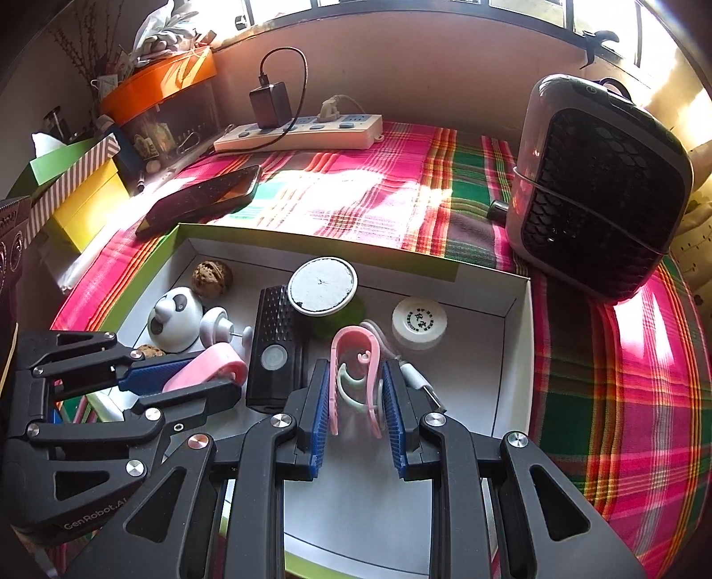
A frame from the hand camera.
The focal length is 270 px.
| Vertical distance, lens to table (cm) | 12.9 |
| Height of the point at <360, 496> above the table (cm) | 0.0 |
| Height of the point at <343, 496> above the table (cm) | 0.0 |
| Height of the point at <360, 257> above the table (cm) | 2.6 |
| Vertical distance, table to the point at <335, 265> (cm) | 3.4 |
